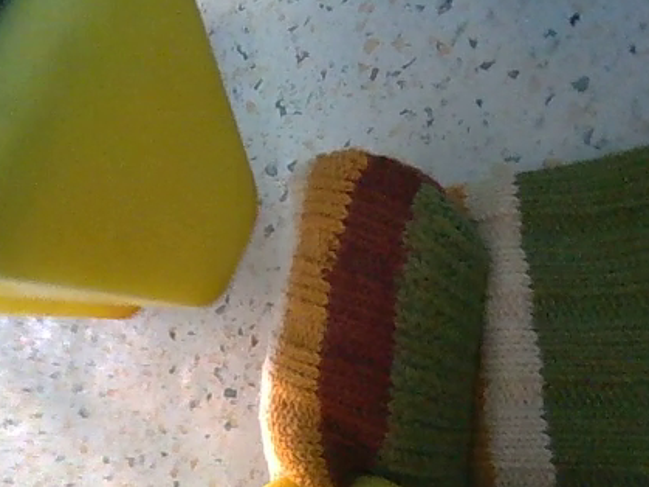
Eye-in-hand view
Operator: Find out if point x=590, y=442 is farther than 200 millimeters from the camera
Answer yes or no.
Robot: No
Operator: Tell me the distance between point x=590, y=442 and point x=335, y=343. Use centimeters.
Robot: Somewhere around 4.1 centimeters.
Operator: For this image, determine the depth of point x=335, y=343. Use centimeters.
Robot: Somewhere near 8.8 centimeters.
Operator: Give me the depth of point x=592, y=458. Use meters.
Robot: Roughly 0.088 meters.
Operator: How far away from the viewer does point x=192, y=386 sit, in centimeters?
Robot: Maybe 14.4 centimeters.
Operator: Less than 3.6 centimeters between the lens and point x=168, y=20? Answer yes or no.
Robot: No
